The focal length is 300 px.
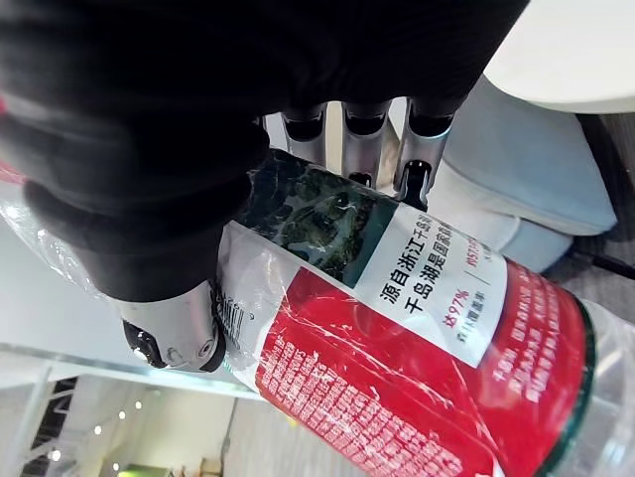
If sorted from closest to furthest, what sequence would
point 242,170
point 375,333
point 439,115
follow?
1. point 242,170
2. point 375,333
3. point 439,115

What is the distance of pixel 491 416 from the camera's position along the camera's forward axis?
0.230ft

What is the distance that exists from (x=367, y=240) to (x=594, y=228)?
718 millimetres

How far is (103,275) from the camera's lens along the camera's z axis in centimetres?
6.3

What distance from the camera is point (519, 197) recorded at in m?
0.522

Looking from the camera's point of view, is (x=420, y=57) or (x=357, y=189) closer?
(x=420, y=57)

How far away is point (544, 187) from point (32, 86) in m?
0.701

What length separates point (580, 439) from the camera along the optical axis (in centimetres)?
6.7

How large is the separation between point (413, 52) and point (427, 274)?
2.06 inches

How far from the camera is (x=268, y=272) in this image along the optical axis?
85 millimetres

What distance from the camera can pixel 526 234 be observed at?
0.543 meters

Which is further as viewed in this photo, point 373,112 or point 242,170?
point 373,112

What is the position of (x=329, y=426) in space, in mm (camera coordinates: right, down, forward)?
(5, 50, 83)

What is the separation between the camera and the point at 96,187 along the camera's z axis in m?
0.047

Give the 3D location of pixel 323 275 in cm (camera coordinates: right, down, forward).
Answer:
(0.4, 0.7, 8.2)

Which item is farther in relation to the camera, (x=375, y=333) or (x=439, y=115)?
(x=439, y=115)

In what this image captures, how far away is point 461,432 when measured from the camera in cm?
7.2

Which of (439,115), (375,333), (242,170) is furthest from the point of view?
(439,115)

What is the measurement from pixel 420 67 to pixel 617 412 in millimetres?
92

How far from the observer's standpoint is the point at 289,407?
0.286 feet

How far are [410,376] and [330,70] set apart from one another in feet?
0.236

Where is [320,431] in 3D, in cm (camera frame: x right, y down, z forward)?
(0.3, 5.2, 8.5)

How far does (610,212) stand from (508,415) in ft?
2.553
